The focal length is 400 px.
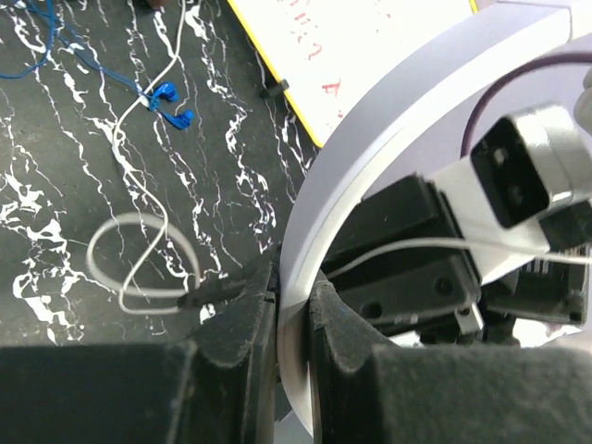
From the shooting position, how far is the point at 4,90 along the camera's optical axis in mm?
349

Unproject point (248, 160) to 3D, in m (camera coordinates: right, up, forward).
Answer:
(-0.066, 0.085, 0.556)

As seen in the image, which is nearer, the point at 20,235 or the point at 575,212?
the point at 575,212

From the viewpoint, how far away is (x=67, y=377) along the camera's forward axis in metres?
0.032

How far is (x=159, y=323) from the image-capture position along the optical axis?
44.7 centimetres

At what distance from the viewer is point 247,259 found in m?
0.547

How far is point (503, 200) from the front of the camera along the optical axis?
174 millimetres

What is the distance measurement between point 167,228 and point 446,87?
42.0 centimetres

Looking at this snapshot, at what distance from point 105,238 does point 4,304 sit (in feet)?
0.338

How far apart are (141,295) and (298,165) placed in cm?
31.2

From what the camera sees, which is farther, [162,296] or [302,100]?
[302,100]

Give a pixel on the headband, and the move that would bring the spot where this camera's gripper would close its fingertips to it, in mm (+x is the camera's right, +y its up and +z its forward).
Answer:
(376, 120), offset (19, 42, -61)

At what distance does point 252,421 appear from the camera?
0.221 feet

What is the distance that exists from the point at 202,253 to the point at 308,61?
11.89 inches

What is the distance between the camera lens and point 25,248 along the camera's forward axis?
35.5 centimetres

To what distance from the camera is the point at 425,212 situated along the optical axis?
179 millimetres

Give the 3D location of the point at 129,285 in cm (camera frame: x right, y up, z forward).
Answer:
(-17.6, -6.7, 42.2)

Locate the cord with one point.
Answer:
(487, 248)

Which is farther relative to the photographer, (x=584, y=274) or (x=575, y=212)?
(x=584, y=274)
